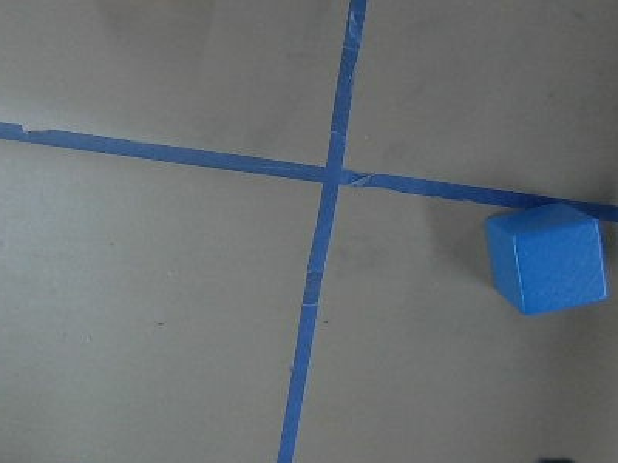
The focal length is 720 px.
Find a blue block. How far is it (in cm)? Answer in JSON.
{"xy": [547, 252], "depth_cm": 40.2}
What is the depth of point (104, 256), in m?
0.452
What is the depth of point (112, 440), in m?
0.476
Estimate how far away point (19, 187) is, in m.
0.442
